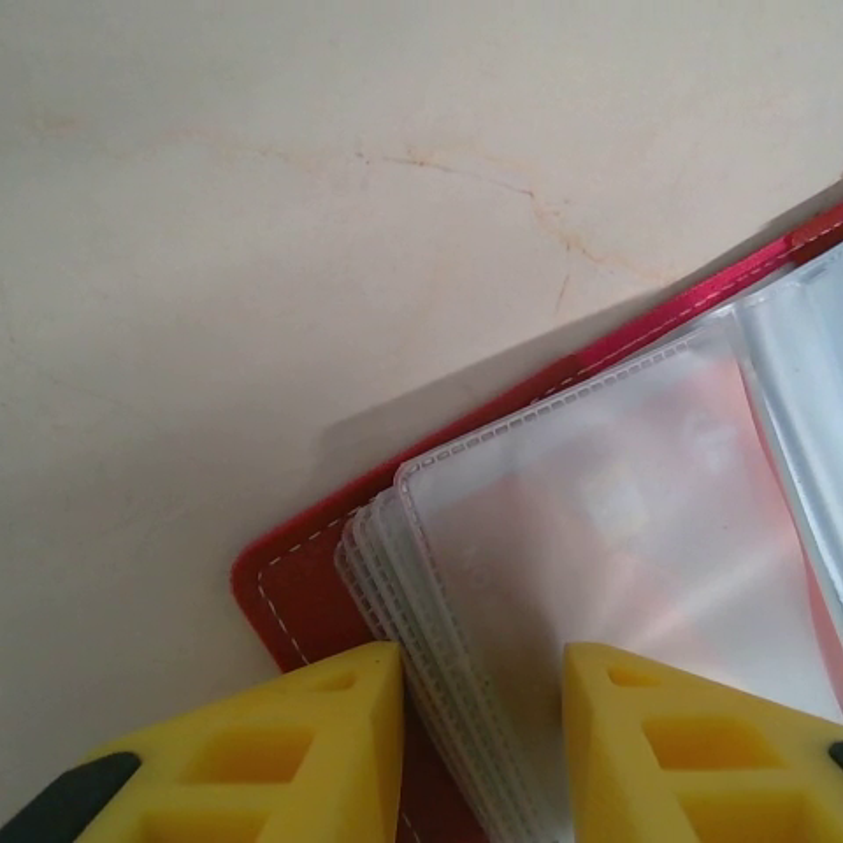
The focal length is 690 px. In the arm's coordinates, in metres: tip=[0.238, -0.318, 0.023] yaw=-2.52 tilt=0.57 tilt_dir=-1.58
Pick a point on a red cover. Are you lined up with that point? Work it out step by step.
Red cover: at (306, 587)
Spot straight below the gripper: (482, 676)
Offset right in the picture ≈ -0.022 m
Offset up in the picture ≈ 0.014 m
Picture right, in the arm's axes = (cos(yaw), sin(yaw)) = (cos(-2.52), sin(-2.52)) = (-0.813, -0.582)
Picture up, in the arm's axes = (-sin(yaw), cos(yaw)) = (0.582, -0.813)
Move = offset right * picture right + offset up * picture up = -0.022 * (-0.813, -0.582) + 0.014 * (0.582, -0.813) = (0.026, 0.001) m
Goal = tip + move = (0.238, -0.318) + (0.026, 0.001) = (0.264, -0.317) m
Distance to move = sqrt(0.026^2 + 0.001^2) = 0.026 m
Lined up (within 0.02 m)? 0.026 >= 0.02, so no
